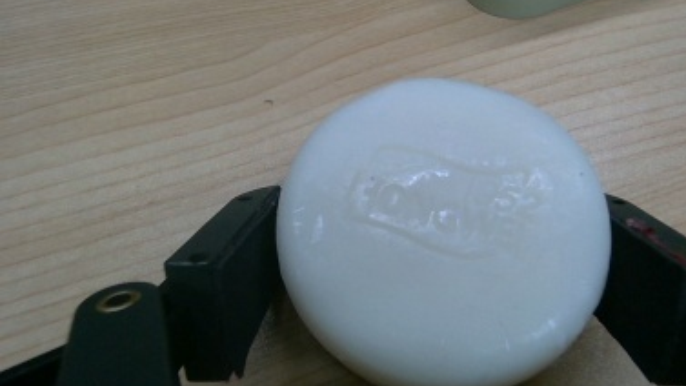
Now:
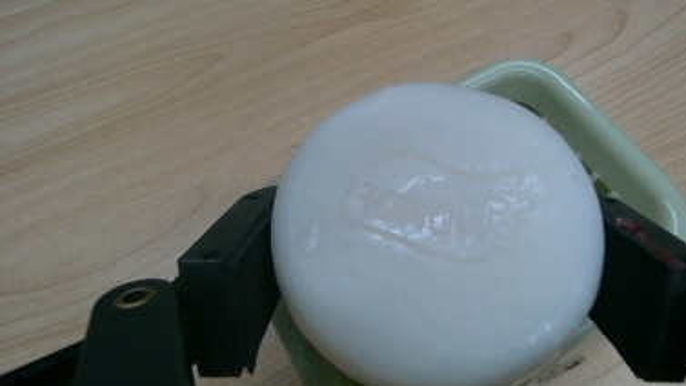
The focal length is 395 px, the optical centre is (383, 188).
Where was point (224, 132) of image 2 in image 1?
out of view
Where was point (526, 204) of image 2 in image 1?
moved
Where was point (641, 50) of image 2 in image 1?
out of view
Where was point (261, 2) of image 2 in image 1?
out of view
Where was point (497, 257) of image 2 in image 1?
moved
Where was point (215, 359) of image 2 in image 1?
on the gripper
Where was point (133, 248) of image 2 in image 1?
out of view
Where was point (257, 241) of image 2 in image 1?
on the gripper
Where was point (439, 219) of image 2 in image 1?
moved
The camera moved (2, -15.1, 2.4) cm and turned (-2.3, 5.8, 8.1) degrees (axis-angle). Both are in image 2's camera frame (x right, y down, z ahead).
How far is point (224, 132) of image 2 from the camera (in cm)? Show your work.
Same point in image 1: out of view, so can't triangulate
Depth ≈ 16.2 cm
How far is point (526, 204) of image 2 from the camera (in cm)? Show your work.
Same point in image 1: it moved, so can't triangulate
Depth ≈ 7.1 cm
